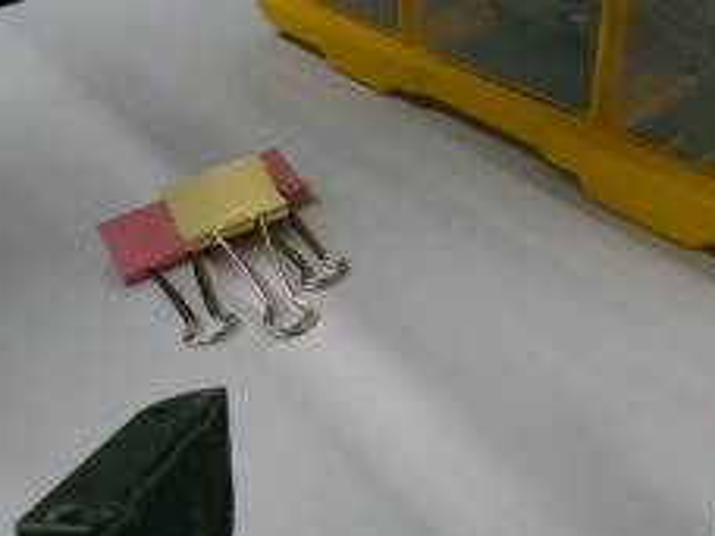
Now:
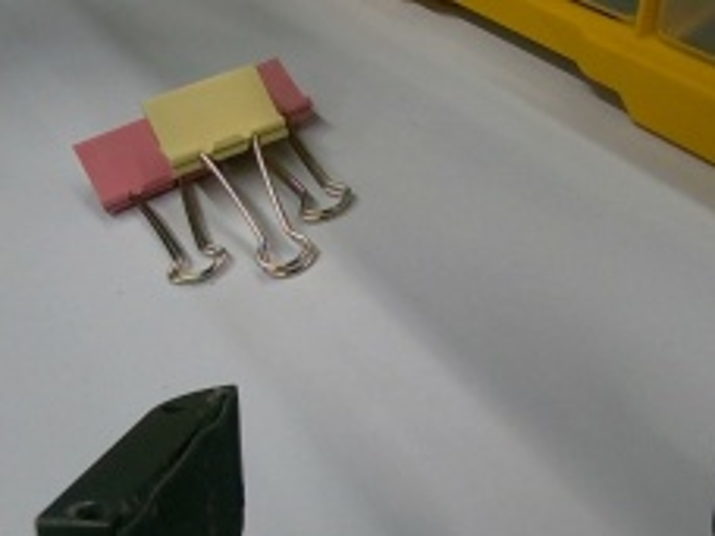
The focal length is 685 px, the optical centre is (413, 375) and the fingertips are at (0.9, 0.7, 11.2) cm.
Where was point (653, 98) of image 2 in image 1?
[607, 179]
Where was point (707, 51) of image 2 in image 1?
[650, 141]
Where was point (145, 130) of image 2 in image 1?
[162, 210]
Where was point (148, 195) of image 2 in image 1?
[163, 267]
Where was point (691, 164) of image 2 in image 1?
[642, 235]
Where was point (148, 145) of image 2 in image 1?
[165, 224]
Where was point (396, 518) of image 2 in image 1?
[391, 535]
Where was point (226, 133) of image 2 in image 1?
[235, 213]
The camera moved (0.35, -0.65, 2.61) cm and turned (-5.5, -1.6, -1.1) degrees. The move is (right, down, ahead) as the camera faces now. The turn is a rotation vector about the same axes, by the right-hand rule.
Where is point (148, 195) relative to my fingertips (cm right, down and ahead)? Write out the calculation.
In image 1: (163, 267)
Lens distortion: small
Corrected for the turn = (163, 267) rotated by (5.5, 1.6, 1.1) degrees = (182, 195)
Disparity in x = 182 - 148 = 34 px
Pixels from centre = 182 - 413 = -231 px
Depth = (focal length * move right - pixels from centre * move ahead) / disparity = (685 * 0.35 - (-231) * 2.61) / 34 = (239.75 - (-602.91)) / 34 = 842.66 / 34 = 24.8 cm
Right of the camera = (x - centre x) * depth / focal length = (148 - 413) * 24.8 / 685 = -9.6 cm
Down from the camera = (y - centre y) * depth / focal length = (195 - 375) * 24.8 / 685 = -6.5 cm
Offset = (right, down, depth) - fingertips = (-9.6, -6.5, 24.8) - (0.9, 0.7, 11.2) = (-10.5, -7.2, 13.6) cm
Between the fingers? no
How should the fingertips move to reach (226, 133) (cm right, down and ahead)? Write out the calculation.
In image 1: (235, 213)
Lens distortion: small
Corrected for the turn = (235, 213) rotated by (5.5, 1.6, 1.1) degrees = (254, 140)
Disparity in x = 254 - 226 = 28 px
Pixels from centre = 254 - 413 = -159 px
Depth = (focal length * move right - pixels from centre * move ahead) / disparity = (685 * 0.35 - (-159) * 2.61) / 28 = (239.75 - (-414.99)) / 28 = 654.74 / 28 = 23.4 cm
Right of the camera = (x - centre x) * depth / focal length = (226 - 413) * 23.4 / 685 = -6.4 cm
Down from the camera = (y - centre y) * depth / focal length = (133 - 375) * 23.4 / 685 = -8.3 cm
Offset = (right, down, depth) - fingertips = (-6.4, -8.3, 23.4) - (0.9, 0.7, 11.2) = (-7.3, -9.0, 12.2) cm
Between the fingers? no
